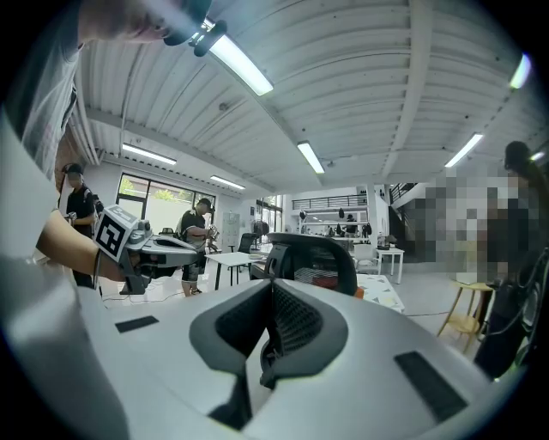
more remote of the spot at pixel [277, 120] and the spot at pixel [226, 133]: The spot at pixel [226, 133].
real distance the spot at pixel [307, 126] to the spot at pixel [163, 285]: 3.88 m.
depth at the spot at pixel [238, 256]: 1.88 m.
